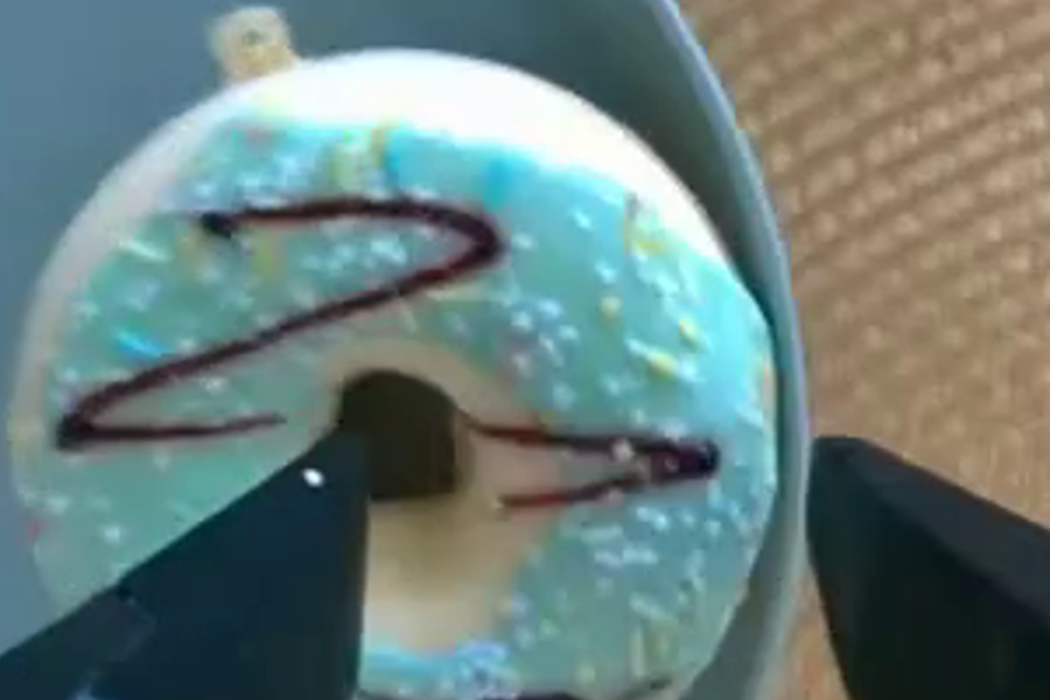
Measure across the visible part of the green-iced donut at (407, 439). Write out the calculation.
Real span ≈ 8.0 cm
Edge pixels: (107, 189), (716, 643)
Apparent span = √((716 − 107)² + (643 − 189)²) = 760 px
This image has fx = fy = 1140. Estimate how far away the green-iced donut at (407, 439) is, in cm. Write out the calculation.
Depth = focal length × real span ÷ apparent span = 1140 × 8.0 ÷ 760 = 12.0 cm
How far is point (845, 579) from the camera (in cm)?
9.8
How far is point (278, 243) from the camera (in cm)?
11.3
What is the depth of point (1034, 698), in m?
0.071
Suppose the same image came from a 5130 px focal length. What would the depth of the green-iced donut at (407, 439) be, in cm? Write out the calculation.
Depth = focal length × real span ÷ apparent span = 5130 × 8.0 ÷ 760 = 54.0 cm
